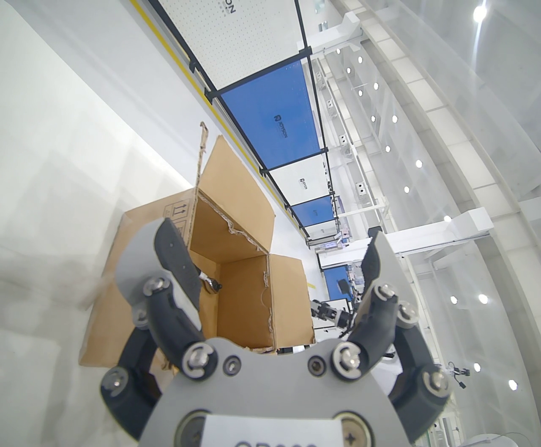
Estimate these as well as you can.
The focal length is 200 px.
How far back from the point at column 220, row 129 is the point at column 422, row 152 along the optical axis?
roughly 2.96m
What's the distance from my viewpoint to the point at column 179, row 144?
roughly 1.54m
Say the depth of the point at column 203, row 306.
roughly 0.48m
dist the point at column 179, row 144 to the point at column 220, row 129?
roughly 0.89m
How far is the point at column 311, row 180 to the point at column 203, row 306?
roughly 3.58m
